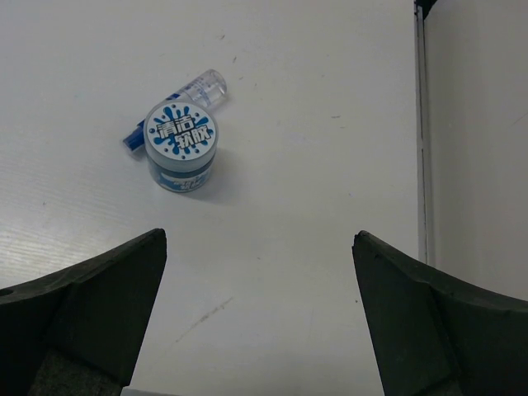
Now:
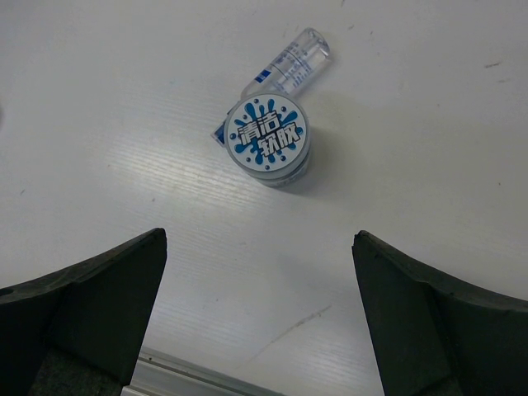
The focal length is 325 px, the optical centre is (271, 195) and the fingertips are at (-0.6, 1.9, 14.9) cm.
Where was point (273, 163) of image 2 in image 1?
[188, 154]
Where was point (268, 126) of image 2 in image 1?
[184, 126]
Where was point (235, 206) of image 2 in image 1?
[138, 209]
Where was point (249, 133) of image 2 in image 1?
[167, 129]
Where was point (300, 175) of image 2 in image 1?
[203, 180]
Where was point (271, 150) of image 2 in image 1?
[186, 144]
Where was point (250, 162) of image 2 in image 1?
[167, 152]
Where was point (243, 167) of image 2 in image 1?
[161, 156]
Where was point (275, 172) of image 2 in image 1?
[189, 163]
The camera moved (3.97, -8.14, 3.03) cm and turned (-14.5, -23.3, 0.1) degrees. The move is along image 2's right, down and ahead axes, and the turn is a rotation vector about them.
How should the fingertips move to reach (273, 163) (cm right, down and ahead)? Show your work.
Match in image 1: (188, 154)
Lens distortion: small
Without the rotation = (188, 154) rotated by (14.5, 23.3, -0.1) degrees = (322, 66)
Parallax in y = 66 - 163 = -97 px
Pixels from centre = 66 - 195 = -129 px
Depth = (focal length * move down - pixels from centre * move ahead) / parallax = (325 * (-8.14) - (-129) * 3.03) / (-97) = (-2645.5 - (-390.87)) / (-97) = -2254.63 / (-97) = 23.2 cm
Right of the camera = (x - centre x) * depth / focal length = (273 - 271) * 23.2 / 325 = 0.1 cm
Down from the camera = (y - centre y) * depth / focal length = (163 - 195) * 23.2 / 325 = -2.3 cm
From the fingertips = (right, down, depth) - fingertips = (0.1, -2.3, 23.2) - (-0.6, 1.9, 14.9) = (0.7, -4.2, 8.3) cm
Would the fingertips close on that exact spot? no
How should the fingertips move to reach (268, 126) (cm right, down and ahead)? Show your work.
Match in image 1: (184, 126)
Lens distortion: small
Without the rotation = (184, 126) rotated by (14.5, 23.3, -0.1) degrees = (317, 35)
Parallax in y = 35 - 126 = -91 px
Pixels from centre = 35 - 195 = -160 px
Depth = (focal length * move down - pixels from centre * move ahead) / parallax = (325 * (-8.14) - (-160) * 3.03) / (-91) = (-2645.5 - (-484.8)) / (-91) = -2160.7 / (-91) = 23.7 cm
Right of the camera = (x - centre x) * depth / focal length = (268 - 271) * 23.7 / 325 = -0.2 cm
Down from the camera = (y - centre y) * depth / focal length = (126 - 195) * 23.7 / 325 = -5.0 cm
From the fingertips = (right, down, depth) - fingertips = (-0.2, -5.0, 23.7) - (-0.6, 1.9, 14.9) = (0.4, -6.9, 8.8) cm
Would the fingertips close on that exact spot? no
